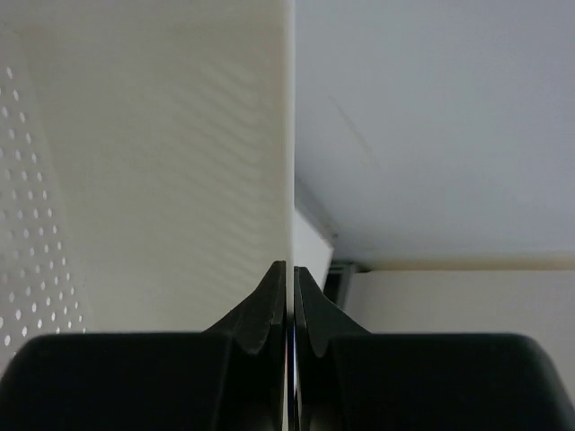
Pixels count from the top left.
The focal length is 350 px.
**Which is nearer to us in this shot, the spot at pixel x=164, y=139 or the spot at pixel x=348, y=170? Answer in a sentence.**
It's the spot at pixel x=164, y=139.

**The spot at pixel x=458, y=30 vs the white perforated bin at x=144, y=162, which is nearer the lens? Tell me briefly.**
The white perforated bin at x=144, y=162.

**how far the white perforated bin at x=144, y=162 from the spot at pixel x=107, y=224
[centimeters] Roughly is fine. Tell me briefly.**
Estimated: 5 centimetres.

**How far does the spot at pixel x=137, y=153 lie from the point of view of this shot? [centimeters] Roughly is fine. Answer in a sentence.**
I'd say 22 centimetres.

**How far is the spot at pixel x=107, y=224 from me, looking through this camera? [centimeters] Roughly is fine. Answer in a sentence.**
The depth is 23 centimetres.

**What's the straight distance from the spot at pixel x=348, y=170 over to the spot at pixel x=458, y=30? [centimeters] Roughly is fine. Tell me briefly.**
Around 29 centimetres.

